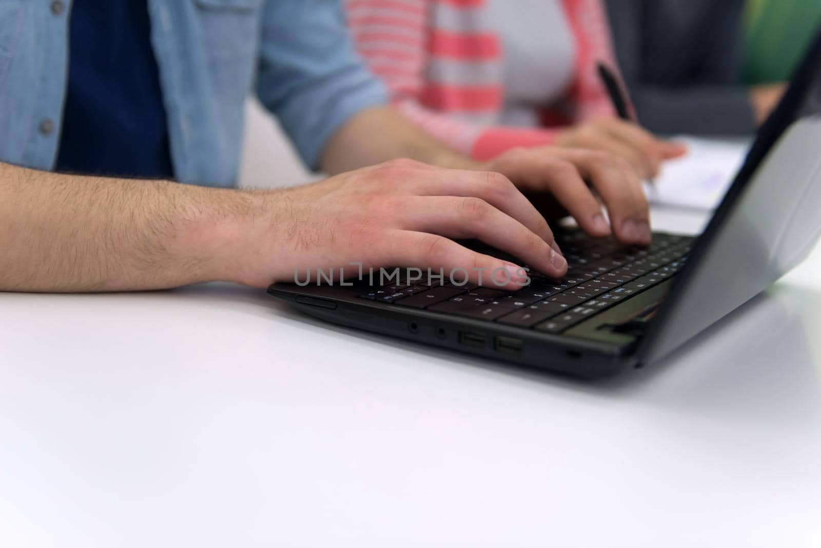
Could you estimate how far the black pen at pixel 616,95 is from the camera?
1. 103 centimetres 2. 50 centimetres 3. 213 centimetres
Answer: 1
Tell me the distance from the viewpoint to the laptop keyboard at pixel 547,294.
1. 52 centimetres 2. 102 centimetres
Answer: 1
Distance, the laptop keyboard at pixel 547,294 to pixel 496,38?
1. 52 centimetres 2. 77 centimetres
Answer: 2
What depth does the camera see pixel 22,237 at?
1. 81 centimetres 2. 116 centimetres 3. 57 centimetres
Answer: 3
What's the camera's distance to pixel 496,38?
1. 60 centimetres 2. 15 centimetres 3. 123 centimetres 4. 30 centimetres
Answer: 3
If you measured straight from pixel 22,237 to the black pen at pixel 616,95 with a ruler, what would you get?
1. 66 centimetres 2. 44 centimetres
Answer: 1
